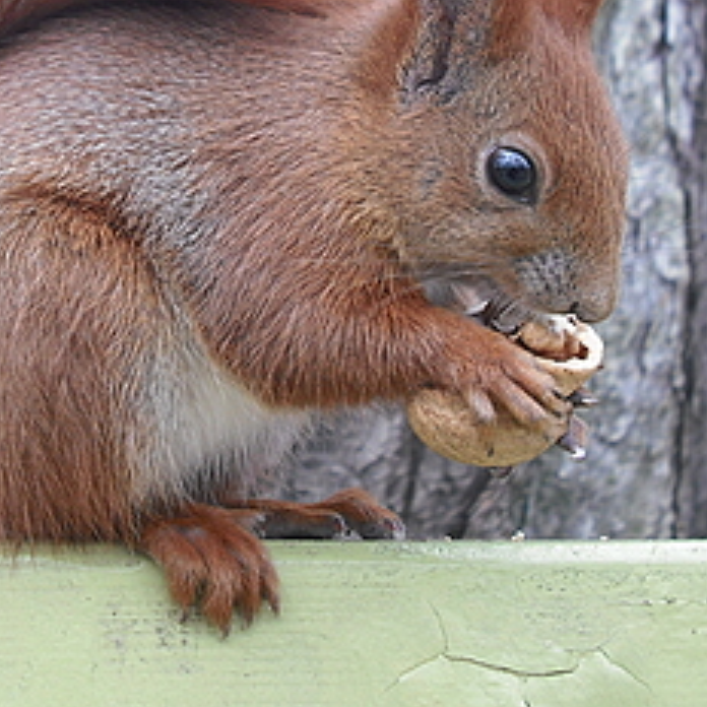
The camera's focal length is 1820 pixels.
| est. length of the nut located at x=507, y=434 (cm) | 3.7 |
| distance the squirrel located at x=208, y=135 to the nut located at x=507, y=434 (cm) | 8.8 |
